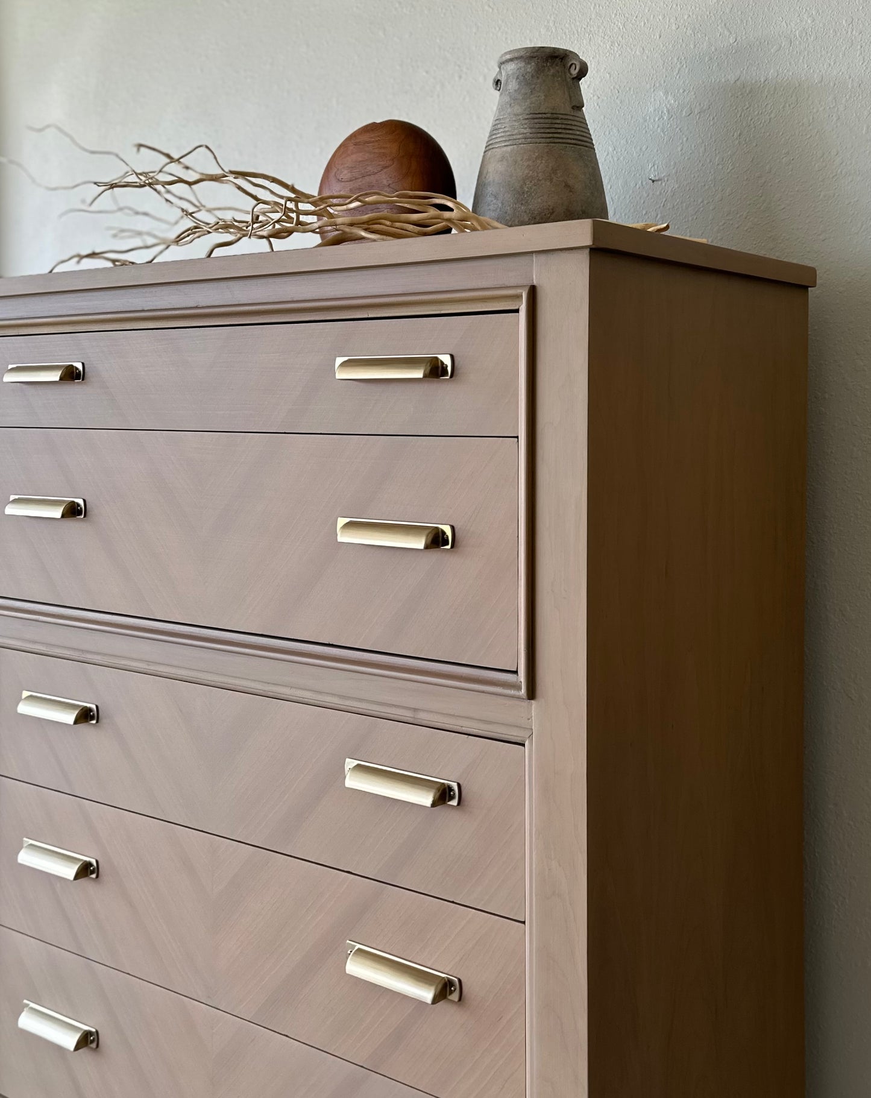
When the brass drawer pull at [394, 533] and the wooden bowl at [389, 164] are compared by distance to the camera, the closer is the brass drawer pull.
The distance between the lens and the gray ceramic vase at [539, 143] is 1.61 m.
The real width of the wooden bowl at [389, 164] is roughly 0.12 m.
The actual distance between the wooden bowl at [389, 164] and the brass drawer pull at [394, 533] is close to 0.43 m.
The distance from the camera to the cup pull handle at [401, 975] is 1.48 m.
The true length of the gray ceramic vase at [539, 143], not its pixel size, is 0.17 m.
